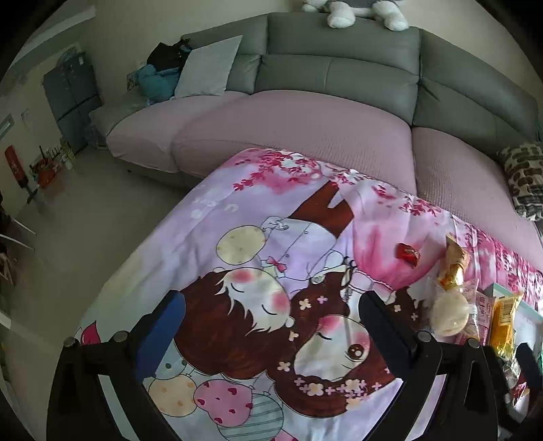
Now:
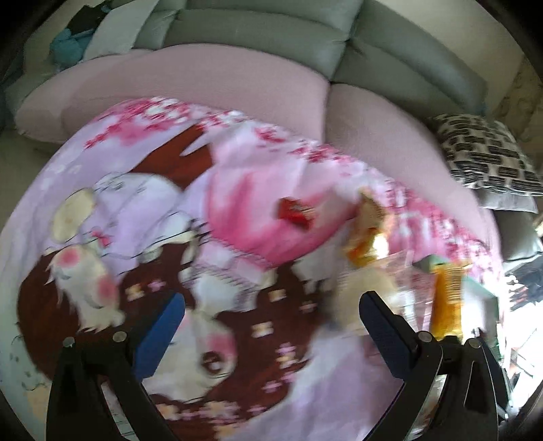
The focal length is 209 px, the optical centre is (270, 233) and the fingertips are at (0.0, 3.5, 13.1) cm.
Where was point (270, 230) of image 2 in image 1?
[393, 266]
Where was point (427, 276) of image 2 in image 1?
[490, 299]
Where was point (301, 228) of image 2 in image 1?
[411, 265]
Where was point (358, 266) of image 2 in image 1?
[444, 291]
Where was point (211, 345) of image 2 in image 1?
[355, 340]
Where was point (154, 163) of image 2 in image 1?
[308, 212]
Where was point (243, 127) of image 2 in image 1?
[364, 185]
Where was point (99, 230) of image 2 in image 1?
[274, 259]
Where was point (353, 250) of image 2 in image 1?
[442, 280]
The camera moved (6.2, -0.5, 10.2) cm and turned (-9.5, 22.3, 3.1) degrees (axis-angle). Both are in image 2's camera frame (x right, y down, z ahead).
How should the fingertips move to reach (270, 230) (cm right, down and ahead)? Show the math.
Same point in image 1: (393, 266)
Lens distortion: too large to triangulate
Estimated depth: about 19.6 cm
Right of the camera = (x - centre x) * depth / focal length = (270 - 270) * 19.6 / 209 = 0.0 cm
Down from the camera = (y - centre y) * depth / focal length = (230 - 233) * 19.6 / 209 = -0.3 cm
From the fingertips = (right, down, depth) - fingertips = (0.0, -0.3, 19.6) - (0.0, 3.5, 13.1) = (0.0, -3.8, 6.5) cm
Would the fingertips close on that exact spot? no
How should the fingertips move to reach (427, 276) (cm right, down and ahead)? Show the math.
Same point in image 1: (490, 299)
Lens distortion: too large to triangulate
Estimated depth: about 17.2 cm
Right of the camera: about 16.7 cm
Down from the camera: about 4.6 cm
From the fingertips = (right, down, depth) - fingertips = (16.7, 4.6, 17.2) - (0.0, 3.5, 13.1) = (16.7, 1.1, 4.1) cm
Would the fingertips close on that exact spot? no
